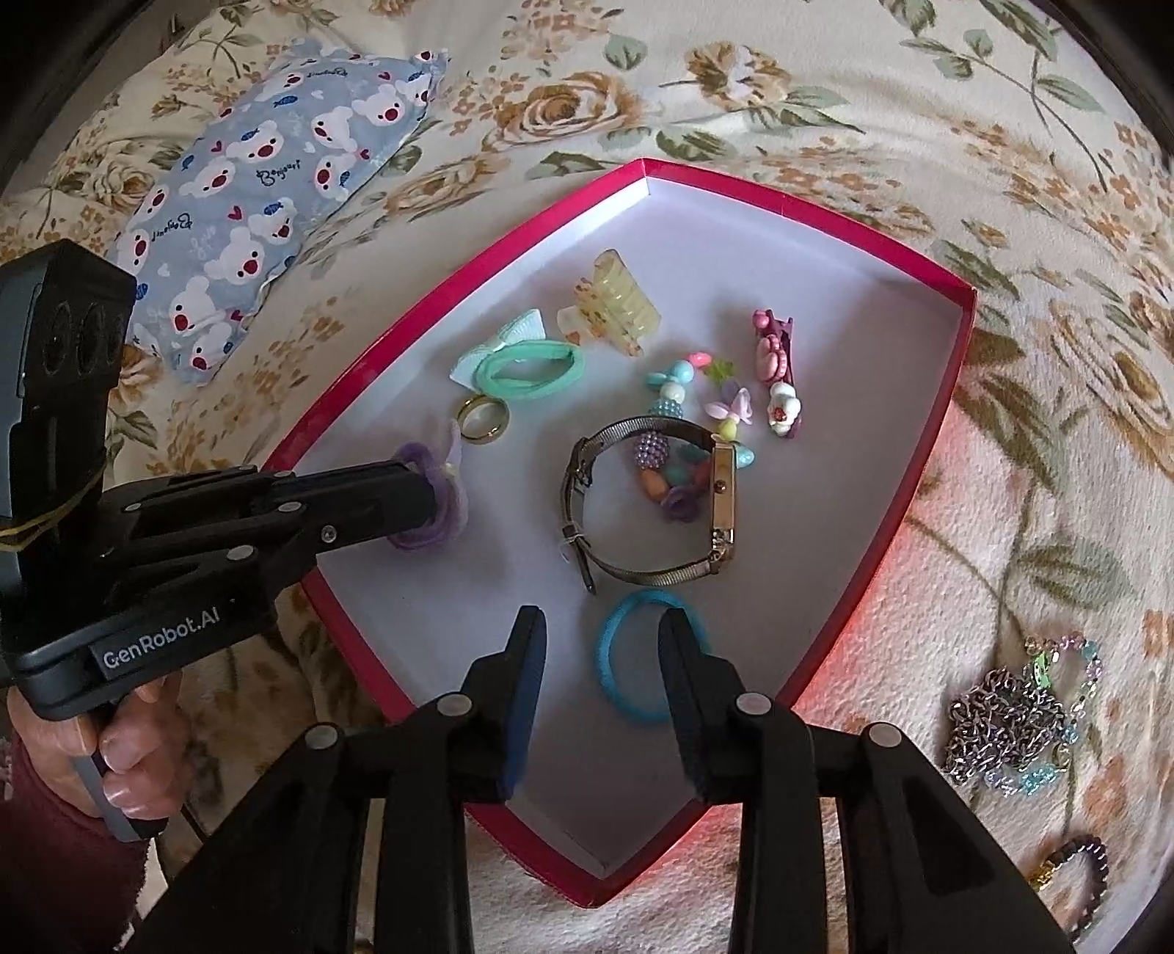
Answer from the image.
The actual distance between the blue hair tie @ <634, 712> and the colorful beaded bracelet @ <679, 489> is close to 0.074 metres.
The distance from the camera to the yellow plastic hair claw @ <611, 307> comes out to 0.168 metres.
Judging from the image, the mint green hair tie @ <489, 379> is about 0.045 metres long.
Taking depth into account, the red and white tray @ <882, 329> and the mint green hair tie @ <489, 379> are 0.177 metres apart.
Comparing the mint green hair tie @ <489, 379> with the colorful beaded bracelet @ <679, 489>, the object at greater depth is the mint green hair tie.
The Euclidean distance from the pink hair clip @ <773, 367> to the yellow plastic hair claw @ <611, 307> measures 0.067 metres.
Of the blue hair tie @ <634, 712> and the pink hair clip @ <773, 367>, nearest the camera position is the blue hair tie.
